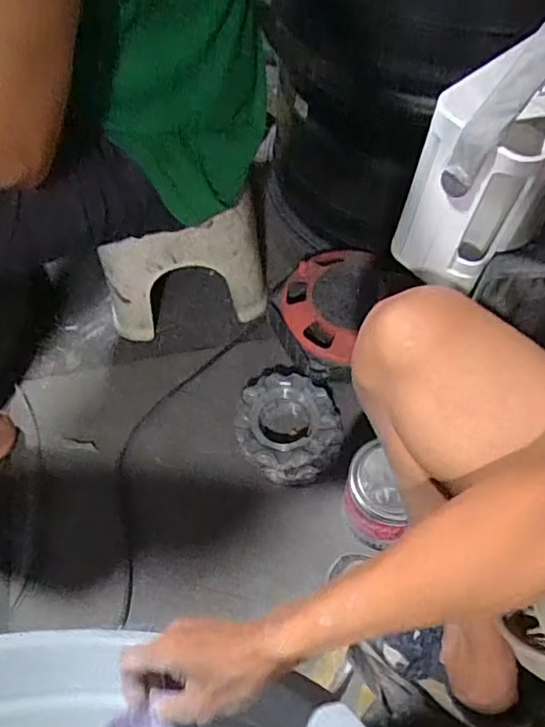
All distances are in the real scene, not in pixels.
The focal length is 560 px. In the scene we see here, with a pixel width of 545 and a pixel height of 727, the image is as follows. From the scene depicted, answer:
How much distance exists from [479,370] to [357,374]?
9.2 cm

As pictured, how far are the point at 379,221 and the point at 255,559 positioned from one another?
1.718 feet

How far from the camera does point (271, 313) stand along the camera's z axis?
836mm

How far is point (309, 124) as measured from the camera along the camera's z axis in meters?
0.799

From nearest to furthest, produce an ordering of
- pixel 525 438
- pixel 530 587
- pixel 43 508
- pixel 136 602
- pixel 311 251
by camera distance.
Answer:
pixel 530 587, pixel 525 438, pixel 136 602, pixel 43 508, pixel 311 251

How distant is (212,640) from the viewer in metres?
0.409

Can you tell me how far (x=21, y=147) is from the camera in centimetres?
41.4

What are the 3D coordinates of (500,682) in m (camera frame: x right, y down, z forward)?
(0.222, 0.311, 0.507)

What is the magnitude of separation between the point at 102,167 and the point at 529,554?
47.6 centimetres

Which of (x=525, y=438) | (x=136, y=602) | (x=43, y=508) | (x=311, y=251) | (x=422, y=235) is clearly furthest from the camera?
(x=311, y=251)

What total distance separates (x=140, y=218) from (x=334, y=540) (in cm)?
44.4

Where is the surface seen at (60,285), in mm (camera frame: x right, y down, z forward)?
(-301, -105, 824)

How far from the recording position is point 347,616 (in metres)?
0.373

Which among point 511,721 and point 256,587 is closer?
point 511,721

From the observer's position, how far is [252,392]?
30.24 inches

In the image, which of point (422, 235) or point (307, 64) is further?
point (307, 64)

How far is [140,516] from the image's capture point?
2.361ft

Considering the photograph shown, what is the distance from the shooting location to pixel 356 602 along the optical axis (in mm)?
371

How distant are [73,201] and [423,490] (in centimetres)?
41.5

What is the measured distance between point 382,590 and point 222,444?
0.429m

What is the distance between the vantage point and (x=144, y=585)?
674mm

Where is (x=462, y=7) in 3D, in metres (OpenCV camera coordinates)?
(0.193, -0.354, 0.607)
